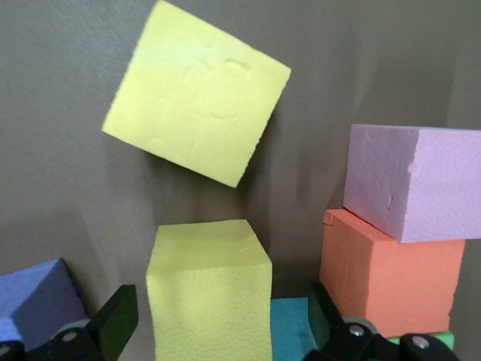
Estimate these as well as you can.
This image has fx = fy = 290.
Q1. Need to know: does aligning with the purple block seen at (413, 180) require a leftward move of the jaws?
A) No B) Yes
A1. A) No

